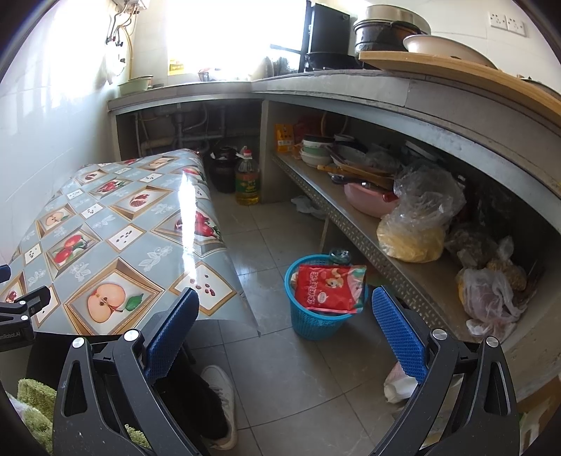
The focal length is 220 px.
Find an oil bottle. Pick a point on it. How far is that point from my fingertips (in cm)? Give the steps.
Where the fingertips would meet: pixel (288, 290), depth ~ 12.9 cm
Oil bottle: pixel (246, 170), depth ~ 122.2 cm
Forward = object depth - fingertip depth = 122.2 - 12.9 = 109.3 cm
Right of the fingertips ~ -23.9 cm
Down from the fingertips ~ -39.2 cm
Distance = sqrt(forward**2 + right**2 + down**2) = sqrt(109.3**2 + (-23.9)**2 + (-39.2)**2) = 118.6 cm
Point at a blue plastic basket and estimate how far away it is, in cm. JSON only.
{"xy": [314, 327], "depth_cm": 57.6}
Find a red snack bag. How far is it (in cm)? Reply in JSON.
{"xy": [324, 288], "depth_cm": 58.3}
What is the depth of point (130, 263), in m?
0.26
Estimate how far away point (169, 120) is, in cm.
138.3
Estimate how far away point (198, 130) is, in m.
1.40
